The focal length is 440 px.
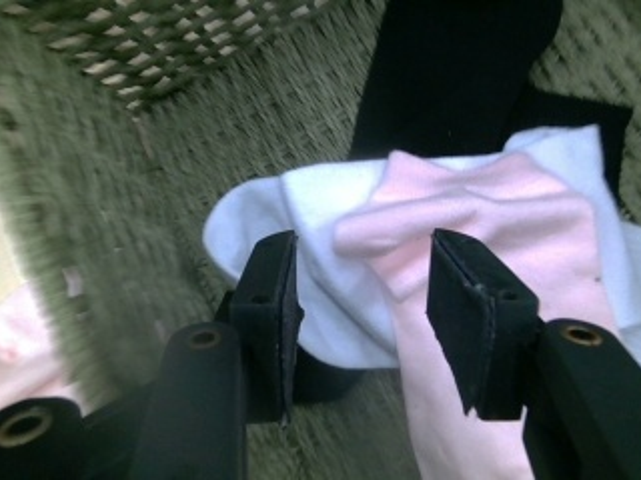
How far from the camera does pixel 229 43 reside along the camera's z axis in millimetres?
211

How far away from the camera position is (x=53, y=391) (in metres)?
0.217

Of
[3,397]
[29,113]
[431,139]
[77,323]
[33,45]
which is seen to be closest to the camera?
[77,323]

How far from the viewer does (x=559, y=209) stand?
0.515ft

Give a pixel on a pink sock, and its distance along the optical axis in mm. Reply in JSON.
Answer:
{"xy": [491, 215], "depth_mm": 148}

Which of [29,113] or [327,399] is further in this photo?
[327,399]

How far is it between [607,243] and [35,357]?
269 mm

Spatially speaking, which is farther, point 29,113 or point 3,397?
point 3,397

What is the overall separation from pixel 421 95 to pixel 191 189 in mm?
121

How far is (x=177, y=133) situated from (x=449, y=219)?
0.148 metres

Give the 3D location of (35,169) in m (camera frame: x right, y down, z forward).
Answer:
(-0.076, -0.019, 0.115)

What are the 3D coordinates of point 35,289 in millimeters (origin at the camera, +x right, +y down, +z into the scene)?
(-64, 11, 98)

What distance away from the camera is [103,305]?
0.114 m

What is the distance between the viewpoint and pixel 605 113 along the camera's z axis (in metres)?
0.190

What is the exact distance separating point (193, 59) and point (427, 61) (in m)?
0.112

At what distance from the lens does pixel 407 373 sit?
0.168 metres

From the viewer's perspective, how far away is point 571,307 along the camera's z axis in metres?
0.160

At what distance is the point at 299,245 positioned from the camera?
0.175m
